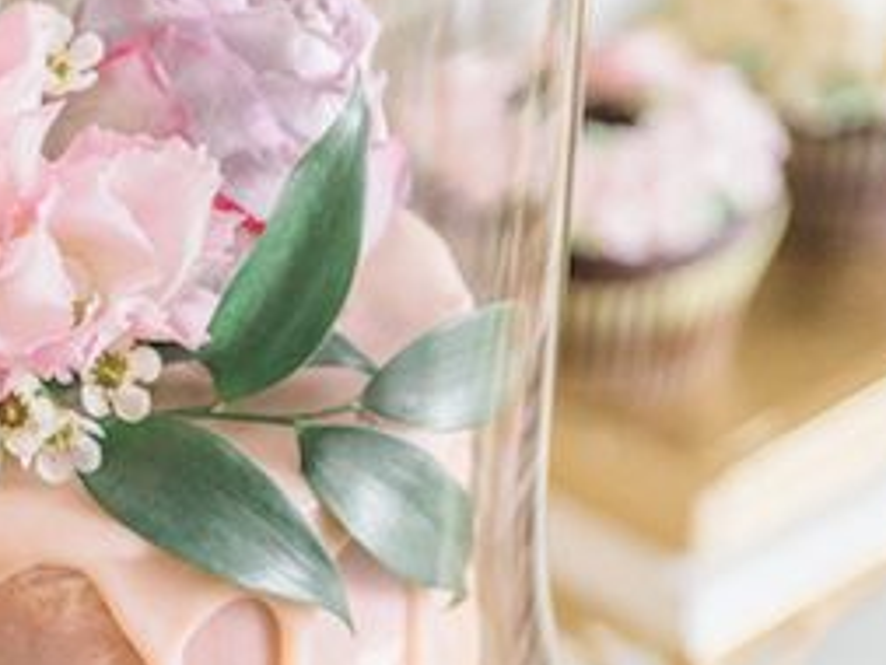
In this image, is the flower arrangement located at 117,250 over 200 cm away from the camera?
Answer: No
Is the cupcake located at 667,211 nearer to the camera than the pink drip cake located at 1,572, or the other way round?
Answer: The pink drip cake
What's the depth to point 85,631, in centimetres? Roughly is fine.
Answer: Approximately 93 cm
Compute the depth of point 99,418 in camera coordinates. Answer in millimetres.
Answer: Approximately 925 mm
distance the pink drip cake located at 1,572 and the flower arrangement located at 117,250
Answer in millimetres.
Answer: Approximately 54 mm
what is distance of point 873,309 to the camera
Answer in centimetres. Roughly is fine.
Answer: Approximately 141 cm
